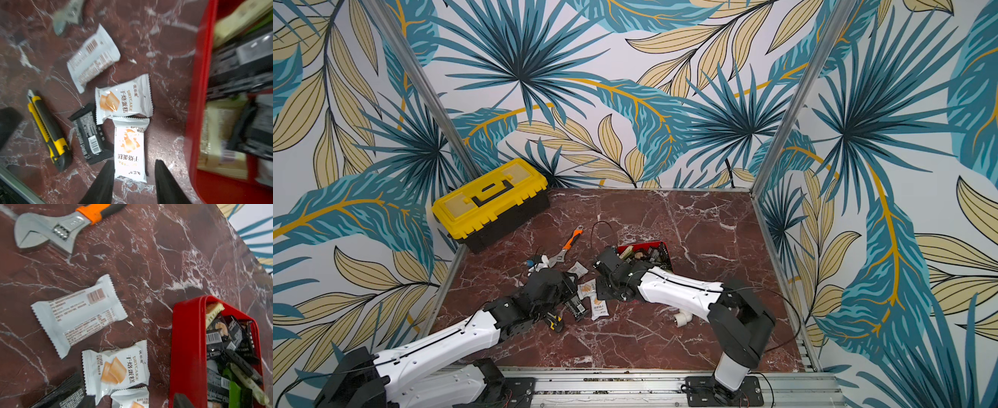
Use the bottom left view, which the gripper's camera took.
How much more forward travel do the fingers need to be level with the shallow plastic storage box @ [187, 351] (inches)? 4.9
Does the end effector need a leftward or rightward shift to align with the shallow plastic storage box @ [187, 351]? right
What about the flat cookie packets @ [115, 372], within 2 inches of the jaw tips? no
